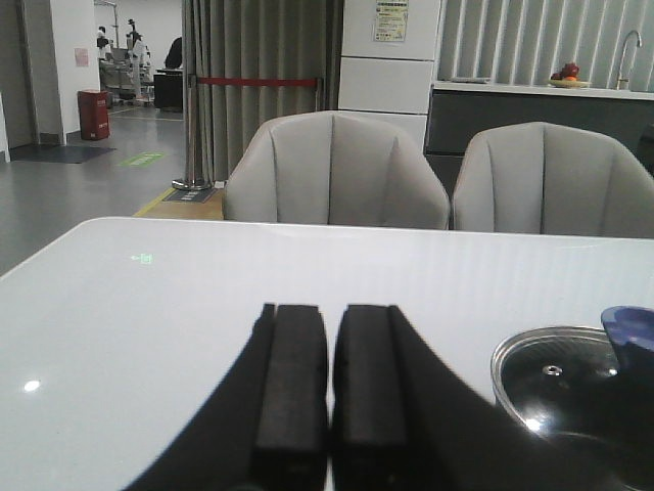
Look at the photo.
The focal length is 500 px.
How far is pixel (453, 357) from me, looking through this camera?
About 499 mm.
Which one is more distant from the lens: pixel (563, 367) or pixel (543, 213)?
Pixel (543, 213).
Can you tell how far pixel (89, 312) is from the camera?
About 543 mm.
